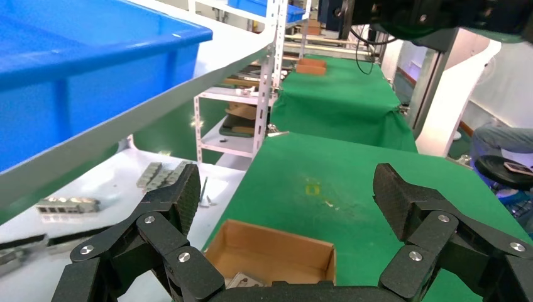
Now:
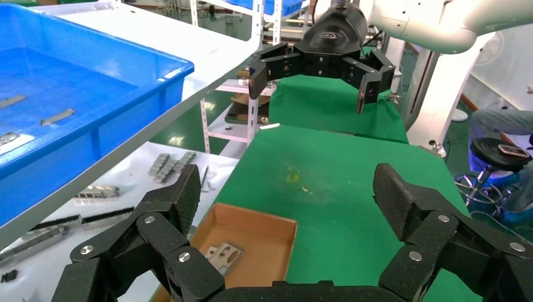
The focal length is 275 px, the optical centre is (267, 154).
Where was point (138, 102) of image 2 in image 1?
[139, 55]
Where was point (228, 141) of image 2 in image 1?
[221, 154]
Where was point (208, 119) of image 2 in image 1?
[201, 131]
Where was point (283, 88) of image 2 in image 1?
[285, 97]
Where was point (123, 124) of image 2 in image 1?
[112, 88]
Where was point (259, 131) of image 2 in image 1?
[267, 139]
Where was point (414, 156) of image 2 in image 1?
[443, 168]
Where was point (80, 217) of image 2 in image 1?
[46, 237]
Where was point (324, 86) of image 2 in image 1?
[329, 95]
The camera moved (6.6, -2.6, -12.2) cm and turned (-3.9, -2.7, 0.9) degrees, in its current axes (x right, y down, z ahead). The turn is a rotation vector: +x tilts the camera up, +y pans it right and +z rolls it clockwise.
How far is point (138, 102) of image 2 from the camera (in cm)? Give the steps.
Match in image 1: (139, 55)
Lens distortion: small
Without the rotation = (139, 55) rotated by (3.9, 2.7, -0.9) degrees = (150, 38)
Shift in y = 38 - 102 = -64 px
Pixels from centre = 38 - 154 = -116 px
Depth = (focal length * move down - pixels from centre * move ahead) / shift = (275 * (-2.6) - (-116) * (-12.2)) / (-64) = (-715 - 1415.2) / (-64) = -2130.2 / (-64) = 33.3 cm
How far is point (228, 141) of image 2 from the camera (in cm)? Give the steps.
Match in image 1: (221, 154)
Lens distortion: small
Without the rotation = (221, 154) rotated by (3.9, 2.7, -0.9) degrees = (234, 136)
Shift in x = 234 - 228 = 6 px, too small to triangulate
Estimated depth ≈ 225.2 cm
